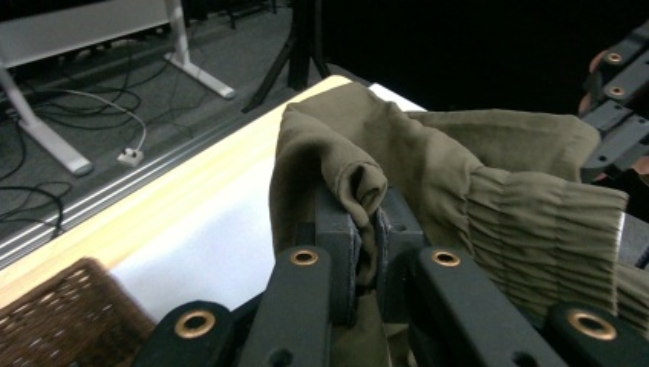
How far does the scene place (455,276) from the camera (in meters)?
0.07

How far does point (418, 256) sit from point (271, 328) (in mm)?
35

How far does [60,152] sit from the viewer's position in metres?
1.28

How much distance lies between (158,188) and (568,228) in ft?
1.60

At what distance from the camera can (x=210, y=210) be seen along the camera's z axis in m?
0.44

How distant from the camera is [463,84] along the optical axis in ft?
4.07

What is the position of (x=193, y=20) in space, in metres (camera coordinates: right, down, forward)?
(-0.856, -1.068, 2.158)

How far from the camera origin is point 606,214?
9.3 cm

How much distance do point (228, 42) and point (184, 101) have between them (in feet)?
2.17

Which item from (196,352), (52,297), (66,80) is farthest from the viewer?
(66,80)

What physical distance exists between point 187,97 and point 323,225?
5.788ft

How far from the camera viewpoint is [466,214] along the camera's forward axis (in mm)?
117

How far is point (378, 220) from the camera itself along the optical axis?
8.6 cm

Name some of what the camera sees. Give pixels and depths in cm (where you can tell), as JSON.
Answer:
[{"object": "garment", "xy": [427, 153]}, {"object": "pale wooden strip", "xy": [153, 199], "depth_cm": 46.1}]

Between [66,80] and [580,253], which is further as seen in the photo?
[66,80]

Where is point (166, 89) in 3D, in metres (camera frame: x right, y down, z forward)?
(-0.798, -0.476, 1.665)

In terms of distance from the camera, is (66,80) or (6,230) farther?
(66,80)

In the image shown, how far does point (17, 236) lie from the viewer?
1067mm
